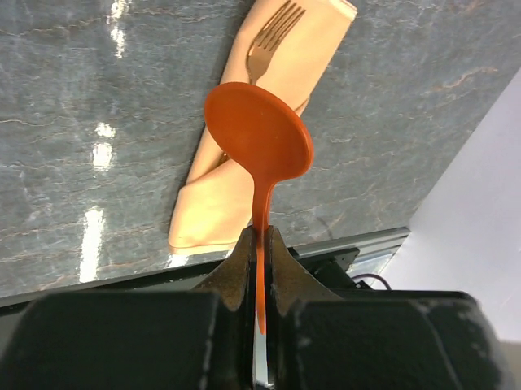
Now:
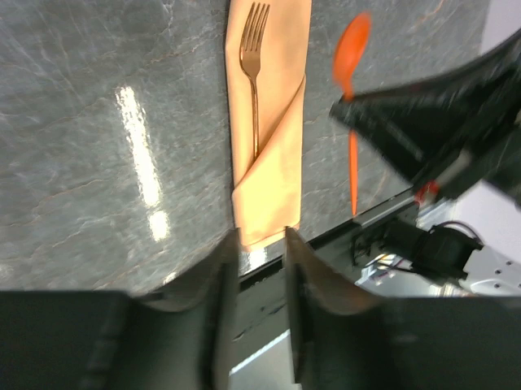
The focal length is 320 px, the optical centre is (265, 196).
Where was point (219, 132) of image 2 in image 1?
[192, 120]
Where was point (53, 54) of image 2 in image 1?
out of view
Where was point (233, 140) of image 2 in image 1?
[204, 135]
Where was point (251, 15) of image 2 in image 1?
[281, 13]
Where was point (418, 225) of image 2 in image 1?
[349, 270]
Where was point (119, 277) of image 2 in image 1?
[8, 236]
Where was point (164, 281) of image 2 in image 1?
[65, 253]
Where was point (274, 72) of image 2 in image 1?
[279, 82]
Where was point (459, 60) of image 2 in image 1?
[450, 138]
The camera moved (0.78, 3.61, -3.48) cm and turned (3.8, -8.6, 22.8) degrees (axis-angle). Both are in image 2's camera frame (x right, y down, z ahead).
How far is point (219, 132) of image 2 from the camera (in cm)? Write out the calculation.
Match in image 1: (192, 120)
Lens distortion: small
Without the rotation = (192, 120) rotated by (-3.8, 8.6, -22.8) degrees = (222, 167)
Shift in y = 167 - 132 = 35 px
Pixels from centre = 167 - 196 = -29 px
Depth = (focal length × move down - pixels from centre × move ahead) / shift = (320 × 3.61 - (-29) × (-3.48)) / 35 = (1155.2 - 100.92) / 35 = 1054.28 / 35 = 30.1 cm
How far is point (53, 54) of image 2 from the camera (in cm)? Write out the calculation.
Match in image 1: out of view, so can't triangulate
Depth ≈ 21.0 cm
